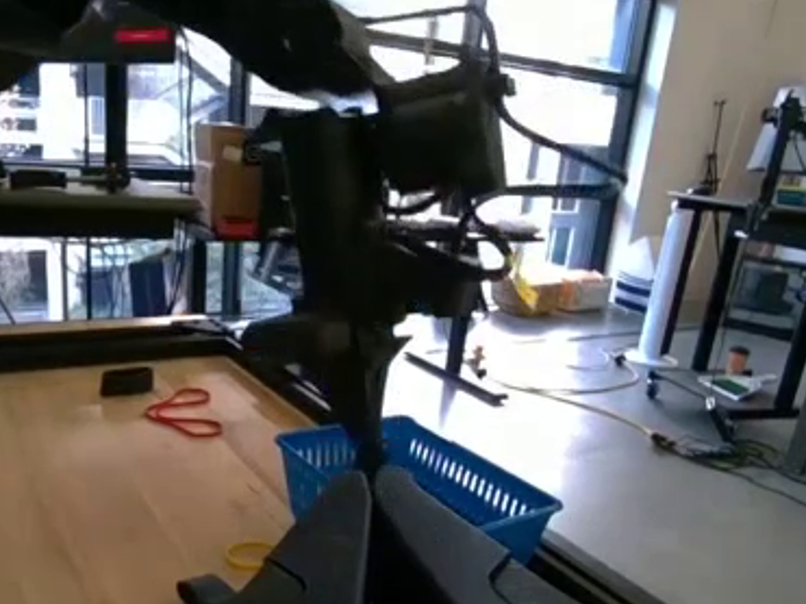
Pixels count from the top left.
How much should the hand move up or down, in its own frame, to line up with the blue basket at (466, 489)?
Down: 17.5 cm.
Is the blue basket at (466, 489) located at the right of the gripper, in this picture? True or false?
True.
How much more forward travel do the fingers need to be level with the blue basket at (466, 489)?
Approx. 31.3 cm.
